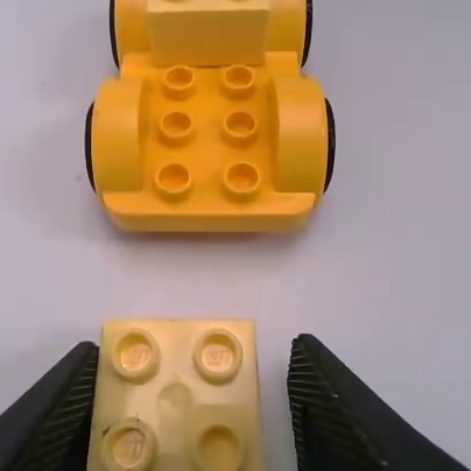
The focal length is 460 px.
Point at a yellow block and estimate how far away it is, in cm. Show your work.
Pixel: (216, 149)
Edges: (92, 142), (327, 142)
Span in the image = 327 - 92 = 235 px
Real span ≈ 5.5 cm
Distance = focal length * real span / span in the image = 460 * 5.5 / 235 = 10.8 cm
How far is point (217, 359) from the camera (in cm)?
9.1
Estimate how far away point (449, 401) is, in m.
0.10
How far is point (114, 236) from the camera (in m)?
0.13
